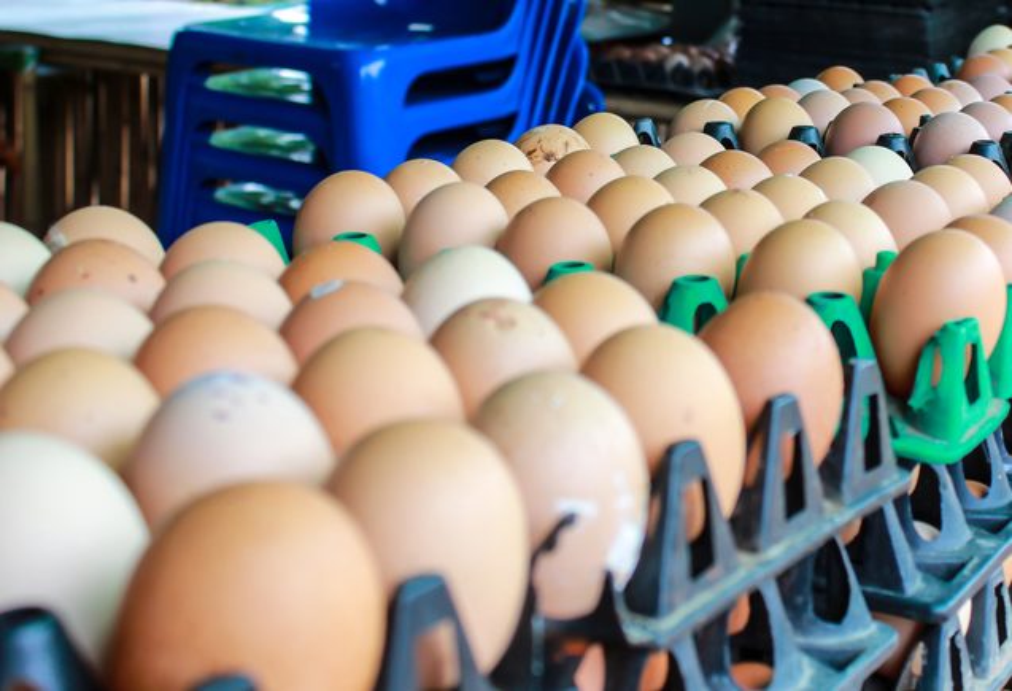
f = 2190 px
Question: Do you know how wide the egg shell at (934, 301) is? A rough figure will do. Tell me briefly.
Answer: Roughly 2 in.

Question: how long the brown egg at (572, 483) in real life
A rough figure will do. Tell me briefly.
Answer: Roughly 2 in at its longest.

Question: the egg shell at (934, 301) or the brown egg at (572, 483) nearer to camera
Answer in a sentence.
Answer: That would be the brown egg.

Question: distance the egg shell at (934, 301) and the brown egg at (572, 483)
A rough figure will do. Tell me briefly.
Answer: Roughly 7 in.

